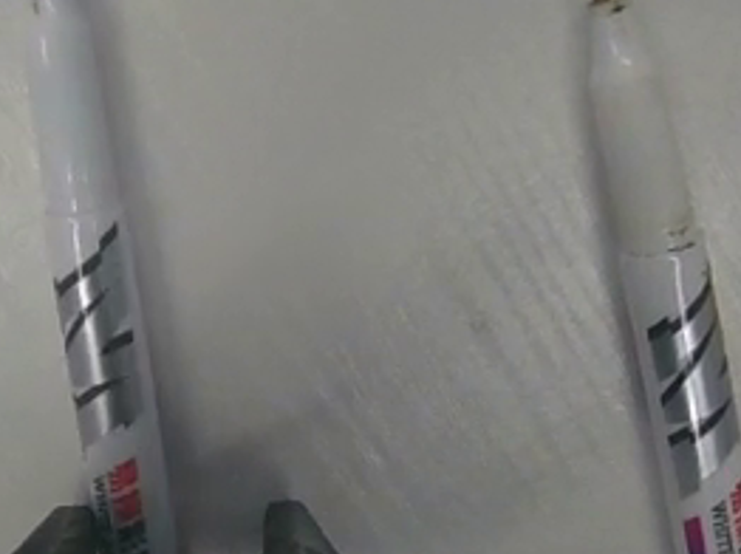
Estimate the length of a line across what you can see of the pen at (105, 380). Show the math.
Real span ≈ 1.0 cm
Edge pixels: (71, 387), (149, 373)
Span in pixels = √((149 - 71)² + (387 - 373)²) = 79 px
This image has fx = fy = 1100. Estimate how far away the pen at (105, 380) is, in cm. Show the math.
Depth = focal length × real span / span in pixels = 1100 × 1.0 / 79 = 13.9 cm
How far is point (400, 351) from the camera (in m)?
0.140
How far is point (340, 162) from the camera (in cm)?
13.2
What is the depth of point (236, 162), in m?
0.132
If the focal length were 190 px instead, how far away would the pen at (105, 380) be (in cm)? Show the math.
Depth = focal length × real span / span in pixels = 190 × 1.0 / 79 = 2.4 cm
